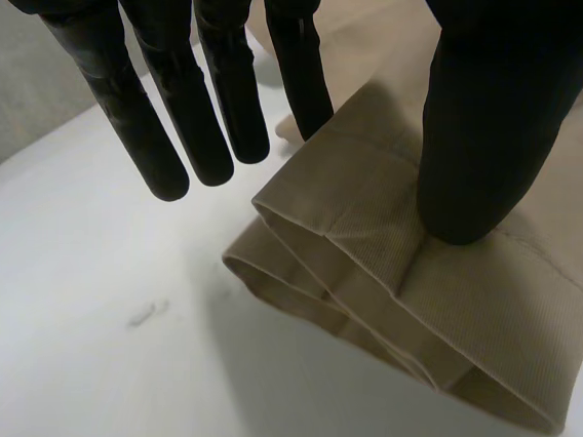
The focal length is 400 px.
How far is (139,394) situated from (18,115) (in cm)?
64.0

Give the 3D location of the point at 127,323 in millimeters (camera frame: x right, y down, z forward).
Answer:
(-93, 60, 227)

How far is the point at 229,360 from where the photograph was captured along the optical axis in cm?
18.2

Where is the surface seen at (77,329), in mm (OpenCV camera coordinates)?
(-129, 67, 241)

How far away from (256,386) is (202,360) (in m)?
0.034

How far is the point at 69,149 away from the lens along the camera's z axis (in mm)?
547

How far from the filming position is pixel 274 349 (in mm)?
177

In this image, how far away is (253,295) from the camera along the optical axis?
0.668 ft

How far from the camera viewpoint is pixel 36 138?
0.671 metres

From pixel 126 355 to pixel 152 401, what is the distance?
0.122ft

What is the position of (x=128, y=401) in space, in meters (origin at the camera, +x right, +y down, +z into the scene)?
(-0.077, 0.086, 0.188)

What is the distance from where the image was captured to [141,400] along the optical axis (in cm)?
18.6

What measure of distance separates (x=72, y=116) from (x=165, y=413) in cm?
64.2

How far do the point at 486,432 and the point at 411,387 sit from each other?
27 mm

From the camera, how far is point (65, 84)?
64.8 centimetres

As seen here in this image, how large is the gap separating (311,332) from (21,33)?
0.674m

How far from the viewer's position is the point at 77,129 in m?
0.609

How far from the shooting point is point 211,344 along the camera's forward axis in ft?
0.633
